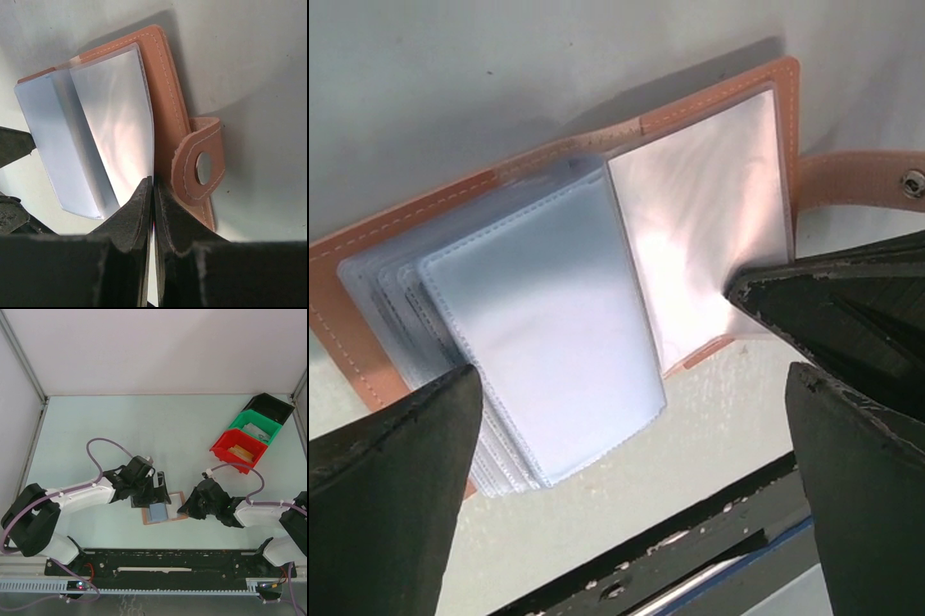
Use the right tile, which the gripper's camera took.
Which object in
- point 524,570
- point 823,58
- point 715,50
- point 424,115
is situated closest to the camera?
point 424,115

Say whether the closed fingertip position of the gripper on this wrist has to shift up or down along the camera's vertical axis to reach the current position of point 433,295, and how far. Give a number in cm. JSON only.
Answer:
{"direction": "up", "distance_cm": 2.1}

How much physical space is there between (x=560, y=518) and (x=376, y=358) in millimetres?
114

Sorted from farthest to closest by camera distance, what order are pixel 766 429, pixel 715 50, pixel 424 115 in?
pixel 766 429
pixel 715 50
pixel 424 115

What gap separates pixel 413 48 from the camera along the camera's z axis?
127 mm

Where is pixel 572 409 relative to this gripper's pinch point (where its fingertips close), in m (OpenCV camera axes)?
(-0.018, 0.014, 0.024)

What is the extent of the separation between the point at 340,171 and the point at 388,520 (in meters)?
0.082

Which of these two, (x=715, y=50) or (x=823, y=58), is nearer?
(x=715, y=50)

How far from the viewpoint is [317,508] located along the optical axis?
7.4cm

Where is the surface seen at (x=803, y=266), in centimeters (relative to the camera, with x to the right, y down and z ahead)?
(6.5, -1.4, 18.9)

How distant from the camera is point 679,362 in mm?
214

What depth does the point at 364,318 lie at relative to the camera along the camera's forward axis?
147 mm

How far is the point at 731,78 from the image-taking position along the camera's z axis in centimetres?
16.6

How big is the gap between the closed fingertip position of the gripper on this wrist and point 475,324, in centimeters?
4.3

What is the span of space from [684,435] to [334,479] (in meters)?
0.185

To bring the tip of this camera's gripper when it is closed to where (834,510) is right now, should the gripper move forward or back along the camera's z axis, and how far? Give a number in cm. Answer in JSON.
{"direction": "back", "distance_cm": 3.9}

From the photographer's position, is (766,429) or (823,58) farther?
(766,429)

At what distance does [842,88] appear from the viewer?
19.4 cm

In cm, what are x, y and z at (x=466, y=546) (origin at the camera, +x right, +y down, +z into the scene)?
(-5.8, 9.1, 21.2)

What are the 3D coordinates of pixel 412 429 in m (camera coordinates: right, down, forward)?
(-0.038, 0.023, 0.104)

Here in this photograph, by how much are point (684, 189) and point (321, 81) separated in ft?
0.331

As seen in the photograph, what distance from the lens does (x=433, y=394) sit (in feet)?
0.390

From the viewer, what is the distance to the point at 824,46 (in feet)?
0.598

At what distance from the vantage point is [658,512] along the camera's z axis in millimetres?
265

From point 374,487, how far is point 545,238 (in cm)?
7.4

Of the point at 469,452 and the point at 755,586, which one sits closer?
the point at 469,452

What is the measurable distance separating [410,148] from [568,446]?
0.330 ft
